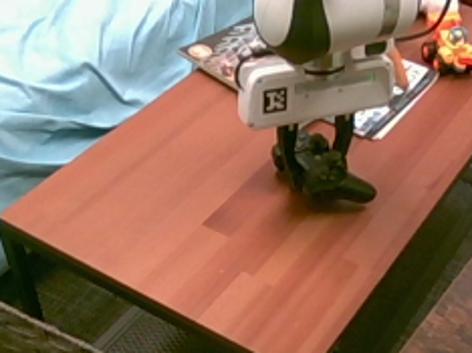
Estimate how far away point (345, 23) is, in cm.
76.6
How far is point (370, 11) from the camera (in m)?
0.779
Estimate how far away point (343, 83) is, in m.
0.971
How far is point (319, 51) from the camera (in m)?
0.769
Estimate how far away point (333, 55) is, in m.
0.788
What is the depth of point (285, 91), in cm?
94.5
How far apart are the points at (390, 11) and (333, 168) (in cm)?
29.6
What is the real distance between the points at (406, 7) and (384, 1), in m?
0.032
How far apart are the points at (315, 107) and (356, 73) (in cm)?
6.4
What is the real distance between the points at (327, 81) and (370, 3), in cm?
19.0
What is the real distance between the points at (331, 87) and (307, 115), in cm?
4.5
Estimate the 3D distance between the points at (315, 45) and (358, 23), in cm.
5.0
